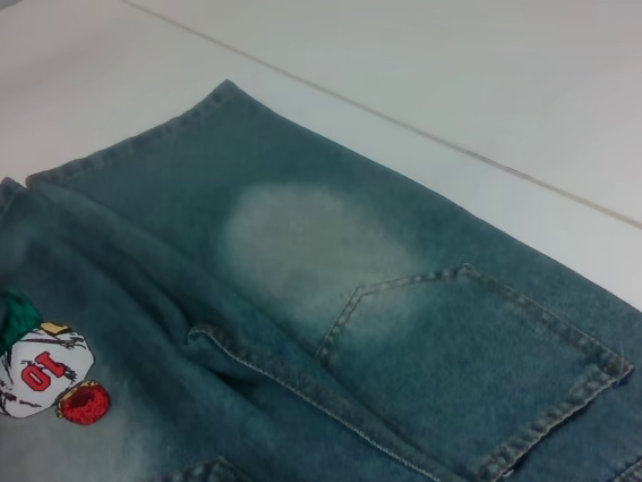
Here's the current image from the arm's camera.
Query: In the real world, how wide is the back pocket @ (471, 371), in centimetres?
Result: 12.7 centimetres
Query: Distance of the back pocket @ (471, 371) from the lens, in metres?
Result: 0.343 metres
